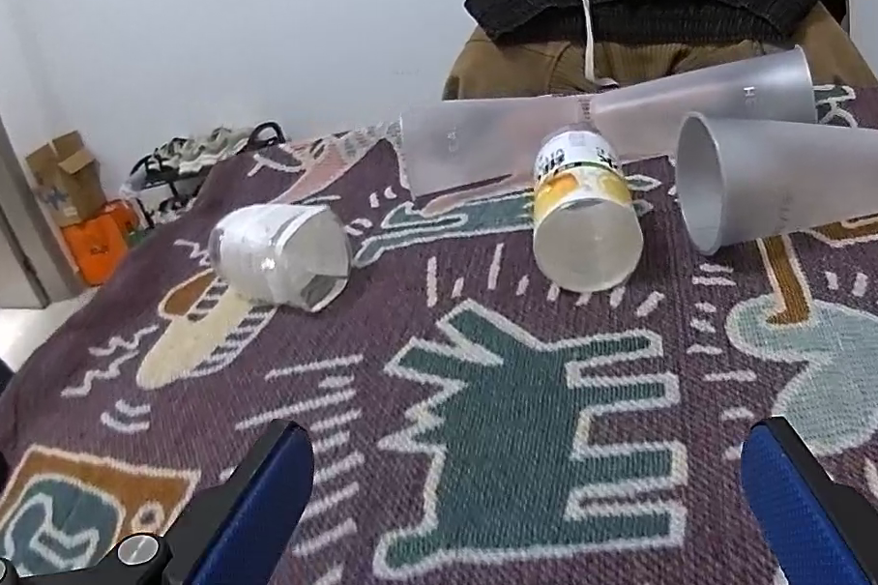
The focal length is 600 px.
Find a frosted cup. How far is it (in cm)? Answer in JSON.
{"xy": [787, 179], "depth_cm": 32.5}
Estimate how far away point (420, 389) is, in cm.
30.9
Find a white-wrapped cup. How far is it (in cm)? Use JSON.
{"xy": [279, 256], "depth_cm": 35.9}
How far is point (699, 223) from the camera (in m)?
0.370
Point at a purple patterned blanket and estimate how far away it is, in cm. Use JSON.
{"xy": [710, 566], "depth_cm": 19.4}
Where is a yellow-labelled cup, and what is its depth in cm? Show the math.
Pixel: (583, 218)
Edge pixels: (532, 219), (634, 199)
Span in the image = √((634 - 532)² + (219 - 199)²) = 104 px
Physical span ≈ 5.8 cm
Distance = focal length · physical span / span in the image = 600 · 5.8 / 104 = 33.5 cm
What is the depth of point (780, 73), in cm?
42.2
